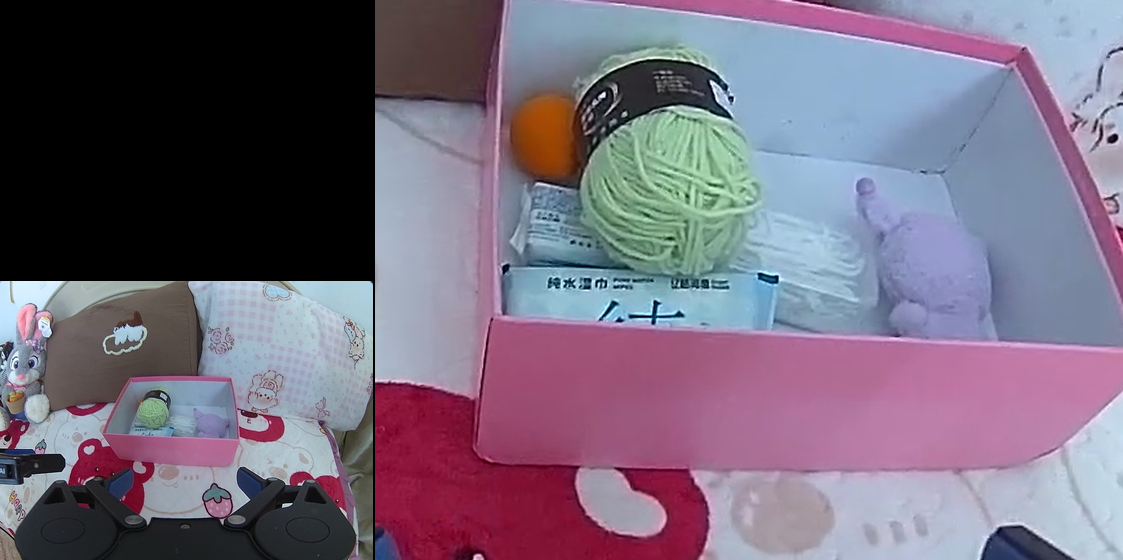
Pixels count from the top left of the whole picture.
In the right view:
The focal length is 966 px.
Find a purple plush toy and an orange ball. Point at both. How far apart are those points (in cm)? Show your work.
Purple plush toy: pixel (936, 280), depth ≈ 47.1 cm
Orange ball: pixel (542, 134), depth ≈ 47.8 cm
Gap in the image plane ≈ 21.1 cm
Depth gap = 47.8 - 47.1 = 0.7 cm
Distance = sqrt(gap in the image plane^2 + depth gap^2) = sqrt(21.1^2 + 0.7^2) = 21.1 cm
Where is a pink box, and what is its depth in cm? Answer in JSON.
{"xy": [801, 406], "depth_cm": 38.5}
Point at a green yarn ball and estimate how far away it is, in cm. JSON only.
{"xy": [668, 189], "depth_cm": 40.0}
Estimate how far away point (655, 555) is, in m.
0.395
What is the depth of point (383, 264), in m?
0.442
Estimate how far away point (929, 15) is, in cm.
51.0
